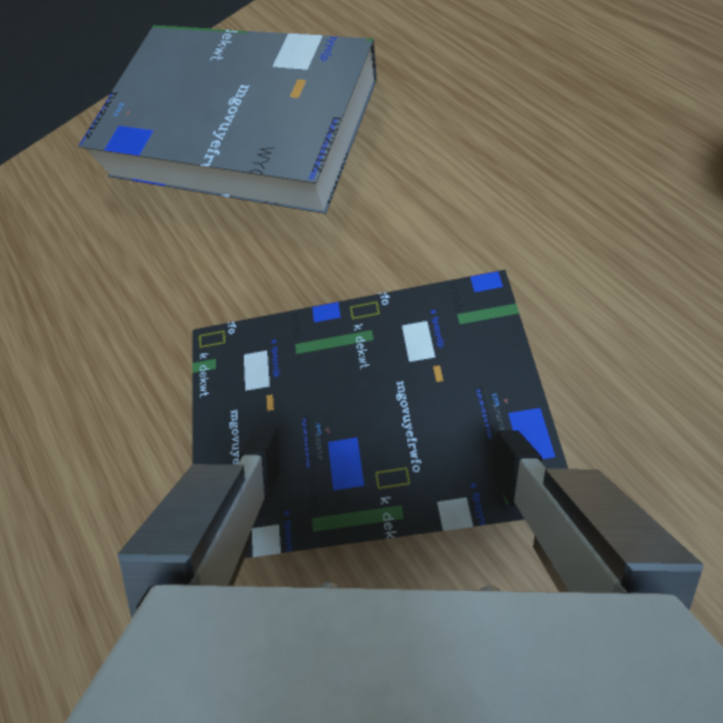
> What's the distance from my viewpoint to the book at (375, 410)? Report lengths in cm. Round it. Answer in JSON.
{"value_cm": 18}
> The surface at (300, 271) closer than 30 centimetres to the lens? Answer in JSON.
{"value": true}
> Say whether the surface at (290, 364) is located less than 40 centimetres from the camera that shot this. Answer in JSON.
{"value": true}
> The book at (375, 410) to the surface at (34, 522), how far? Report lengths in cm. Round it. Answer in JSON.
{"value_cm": 21}
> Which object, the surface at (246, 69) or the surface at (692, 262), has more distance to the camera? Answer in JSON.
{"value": "surface at (246, 69)"}
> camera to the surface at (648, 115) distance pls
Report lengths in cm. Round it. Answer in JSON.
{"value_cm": 24}
